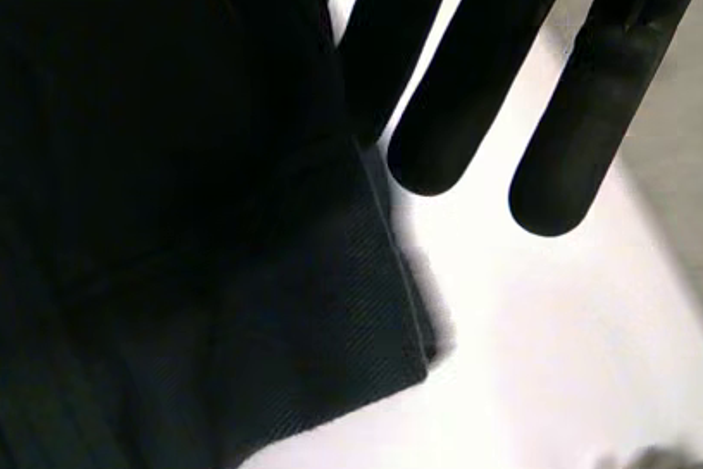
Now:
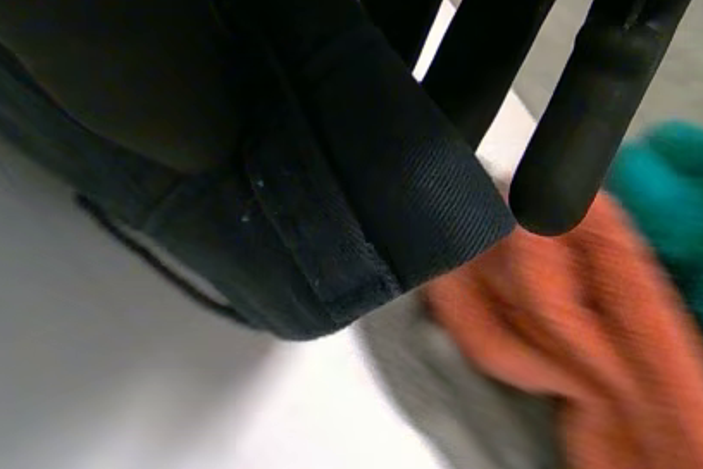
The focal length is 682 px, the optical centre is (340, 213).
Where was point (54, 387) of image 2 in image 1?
out of view
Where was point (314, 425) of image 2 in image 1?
out of view
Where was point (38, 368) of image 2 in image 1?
out of view
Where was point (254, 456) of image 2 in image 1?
out of view
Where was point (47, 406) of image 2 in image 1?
out of view
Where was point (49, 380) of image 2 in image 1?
out of view
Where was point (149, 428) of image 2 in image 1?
out of view
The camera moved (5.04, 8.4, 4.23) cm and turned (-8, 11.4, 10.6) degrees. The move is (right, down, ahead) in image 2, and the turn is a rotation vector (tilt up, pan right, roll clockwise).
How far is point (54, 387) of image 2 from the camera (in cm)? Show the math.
In image 1: out of view, so can't triangulate
Depth ≈ 18.2 cm
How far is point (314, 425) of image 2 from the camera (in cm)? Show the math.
In image 1: out of view, so can't triangulate
Depth ≈ 24.6 cm
